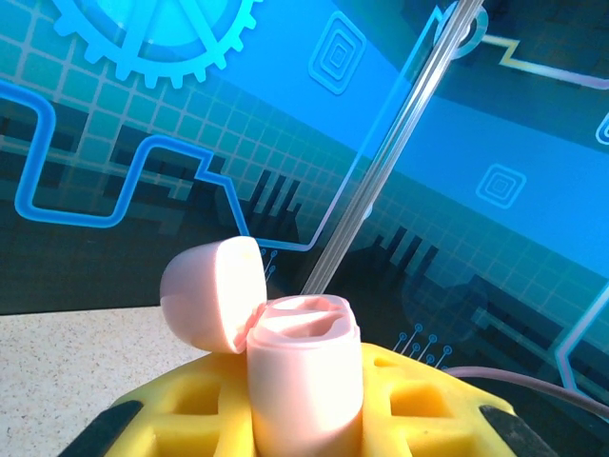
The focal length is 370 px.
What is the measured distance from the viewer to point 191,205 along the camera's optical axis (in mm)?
612

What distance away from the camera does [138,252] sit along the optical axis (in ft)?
1.919

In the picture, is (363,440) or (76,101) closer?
(363,440)

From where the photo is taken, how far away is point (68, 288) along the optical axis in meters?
0.532

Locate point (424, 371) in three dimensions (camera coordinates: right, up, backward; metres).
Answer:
(0.024, -0.028, -0.073)

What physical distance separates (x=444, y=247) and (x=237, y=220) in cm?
44.4

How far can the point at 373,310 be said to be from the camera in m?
0.886

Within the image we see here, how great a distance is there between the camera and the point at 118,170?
0.502m

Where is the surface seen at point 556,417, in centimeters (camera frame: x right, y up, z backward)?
(44.4, -33.4, -64.6)

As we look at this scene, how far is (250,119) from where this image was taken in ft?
1.996

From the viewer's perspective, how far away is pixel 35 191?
0.445 m

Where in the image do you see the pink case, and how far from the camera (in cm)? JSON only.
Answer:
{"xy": [304, 372], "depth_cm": 5.6}

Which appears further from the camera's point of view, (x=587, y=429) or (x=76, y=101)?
(x=587, y=429)

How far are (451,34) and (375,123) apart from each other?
0.832 feet

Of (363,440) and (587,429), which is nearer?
(363,440)

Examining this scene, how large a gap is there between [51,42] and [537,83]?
802 mm

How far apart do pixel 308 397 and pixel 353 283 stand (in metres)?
0.885

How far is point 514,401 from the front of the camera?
2.252ft
